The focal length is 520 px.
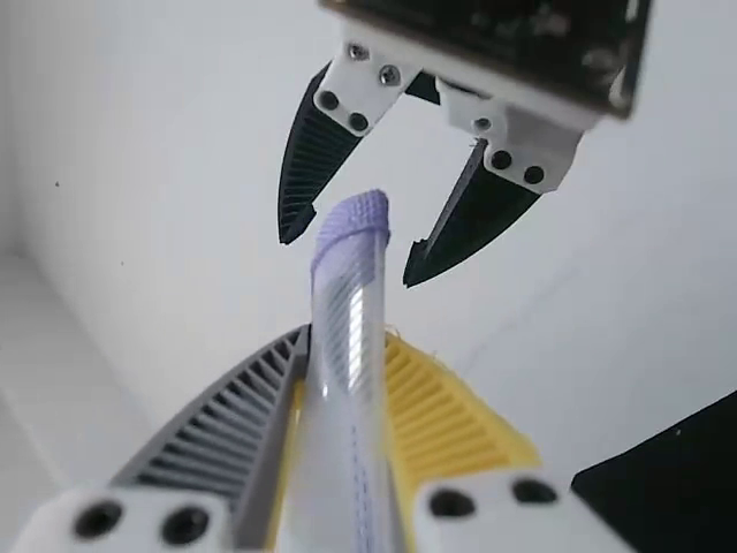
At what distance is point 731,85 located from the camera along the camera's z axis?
0.990ft

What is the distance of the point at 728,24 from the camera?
0.977ft

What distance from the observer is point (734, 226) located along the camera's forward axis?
0.317 m
